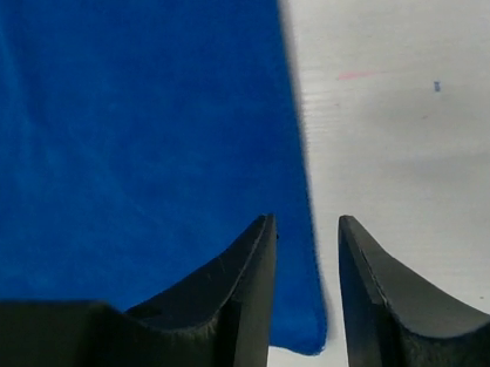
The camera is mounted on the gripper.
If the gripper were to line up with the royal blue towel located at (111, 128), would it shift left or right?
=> left
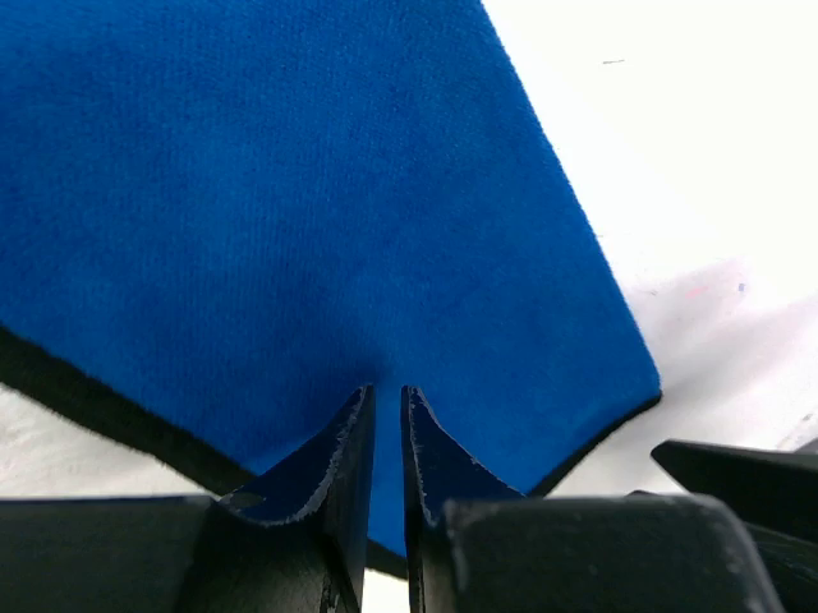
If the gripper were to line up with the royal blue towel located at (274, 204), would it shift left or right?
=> left
